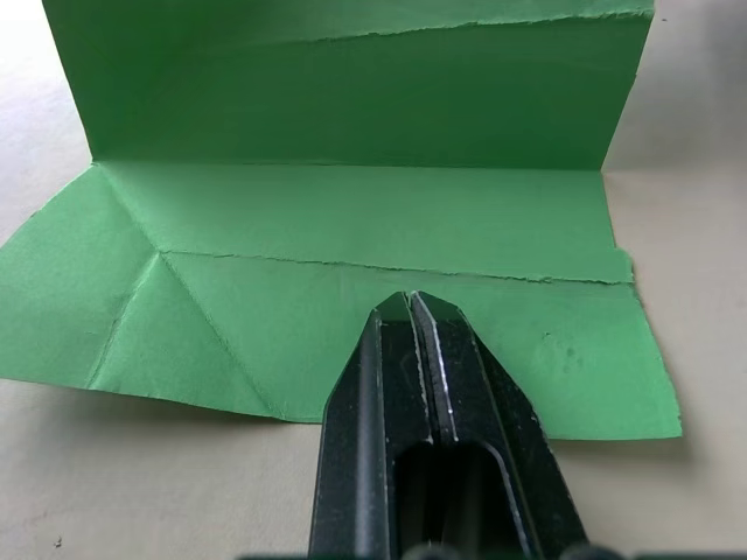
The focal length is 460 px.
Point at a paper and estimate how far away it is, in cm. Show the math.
Location: (190, 274)
Opposite edges: (30, 219), (608, 219)
Apparent size = 608 - 30 = 578 px
Real size ≈ 14.5 cm
Distance from the camera = focal length * real size / apparent size = 460 * 14.5 / 578 = 11.5 cm
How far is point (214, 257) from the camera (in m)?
0.11
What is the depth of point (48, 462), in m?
0.09
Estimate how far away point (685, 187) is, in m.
0.12
